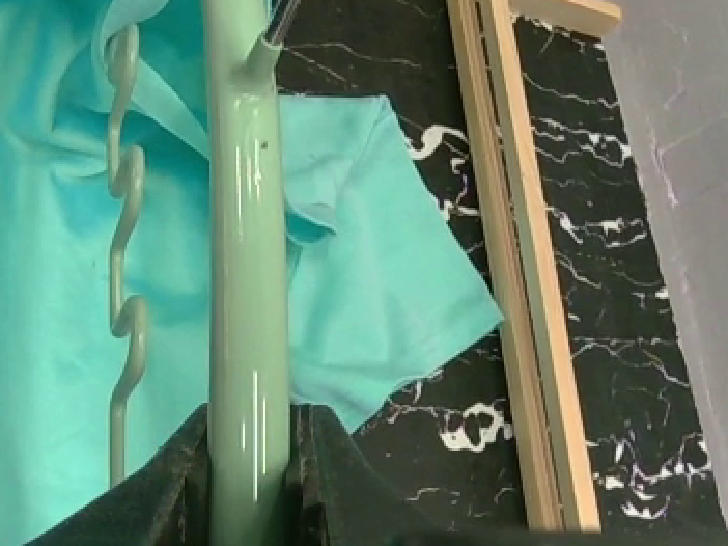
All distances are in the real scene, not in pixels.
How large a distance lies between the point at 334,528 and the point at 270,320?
4.3cm

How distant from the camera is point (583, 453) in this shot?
16.00 inches

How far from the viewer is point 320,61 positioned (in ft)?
1.546

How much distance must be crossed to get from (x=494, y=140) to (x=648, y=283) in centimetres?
14.7

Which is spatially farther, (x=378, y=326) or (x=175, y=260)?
(x=378, y=326)

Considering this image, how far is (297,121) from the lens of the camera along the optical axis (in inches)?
16.55

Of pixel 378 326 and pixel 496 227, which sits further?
pixel 496 227

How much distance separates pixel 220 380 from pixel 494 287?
0.365m

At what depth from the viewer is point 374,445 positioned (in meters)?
0.399

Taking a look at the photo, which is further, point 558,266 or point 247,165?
point 558,266

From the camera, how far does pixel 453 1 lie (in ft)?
1.748

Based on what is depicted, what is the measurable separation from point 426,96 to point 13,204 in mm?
266

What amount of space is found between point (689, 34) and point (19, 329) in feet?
1.585

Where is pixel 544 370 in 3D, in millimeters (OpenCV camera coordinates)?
(92, 51, 425)

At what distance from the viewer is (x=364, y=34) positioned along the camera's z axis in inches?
19.52

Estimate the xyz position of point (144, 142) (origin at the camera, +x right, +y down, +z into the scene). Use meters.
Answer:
(-0.100, -0.059, 0.368)

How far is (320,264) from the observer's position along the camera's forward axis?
406mm

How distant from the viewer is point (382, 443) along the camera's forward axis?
0.402m

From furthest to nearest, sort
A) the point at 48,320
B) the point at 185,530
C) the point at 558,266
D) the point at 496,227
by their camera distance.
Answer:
the point at 558,266 → the point at 496,227 → the point at 48,320 → the point at 185,530

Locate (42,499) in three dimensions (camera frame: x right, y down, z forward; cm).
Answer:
(-12.3, 8.6, 29.9)

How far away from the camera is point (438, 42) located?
526 mm

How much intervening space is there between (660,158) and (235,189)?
519mm

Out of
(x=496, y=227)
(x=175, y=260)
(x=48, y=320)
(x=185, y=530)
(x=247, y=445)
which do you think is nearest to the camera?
(x=185, y=530)
